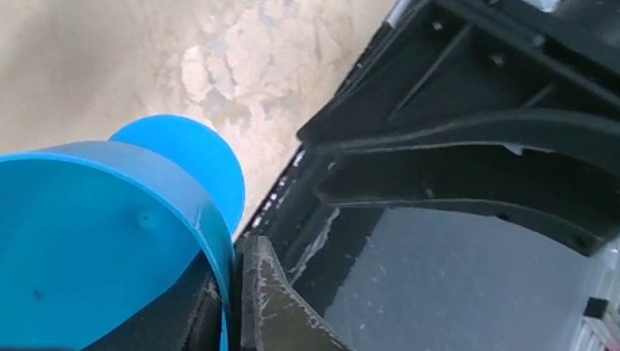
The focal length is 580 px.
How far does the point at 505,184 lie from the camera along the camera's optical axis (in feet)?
0.834

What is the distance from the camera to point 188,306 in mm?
97

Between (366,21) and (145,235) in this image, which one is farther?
(366,21)

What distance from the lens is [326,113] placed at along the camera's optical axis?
0.769 feet

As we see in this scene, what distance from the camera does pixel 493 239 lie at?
0.690m

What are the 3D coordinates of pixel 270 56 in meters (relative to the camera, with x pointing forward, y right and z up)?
(0.496, -0.035, 0.103)

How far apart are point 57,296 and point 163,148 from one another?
12.2 cm

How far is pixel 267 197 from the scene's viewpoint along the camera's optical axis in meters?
0.498

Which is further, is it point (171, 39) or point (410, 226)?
point (410, 226)

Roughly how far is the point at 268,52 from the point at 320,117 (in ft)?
0.908

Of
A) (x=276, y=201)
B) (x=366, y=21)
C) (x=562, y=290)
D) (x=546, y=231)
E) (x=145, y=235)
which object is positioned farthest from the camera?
(x=562, y=290)

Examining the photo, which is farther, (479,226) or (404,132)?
(479,226)

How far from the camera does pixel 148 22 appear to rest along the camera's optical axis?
0.425 m

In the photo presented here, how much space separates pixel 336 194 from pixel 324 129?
4.6 cm

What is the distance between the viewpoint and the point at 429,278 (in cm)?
62.0

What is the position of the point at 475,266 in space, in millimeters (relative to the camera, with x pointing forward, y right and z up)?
(669, 184, -101)

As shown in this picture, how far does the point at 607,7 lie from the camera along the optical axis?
23.3 cm

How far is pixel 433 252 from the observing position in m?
0.624

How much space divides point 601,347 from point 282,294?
2.881ft

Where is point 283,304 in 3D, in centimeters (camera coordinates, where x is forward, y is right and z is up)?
(10.2, -0.5, -2.2)

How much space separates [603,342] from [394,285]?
1.407 feet

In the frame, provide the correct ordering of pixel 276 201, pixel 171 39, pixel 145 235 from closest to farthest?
1. pixel 145 235
2. pixel 171 39
3. pixel 276 201

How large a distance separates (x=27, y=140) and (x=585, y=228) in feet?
1.080
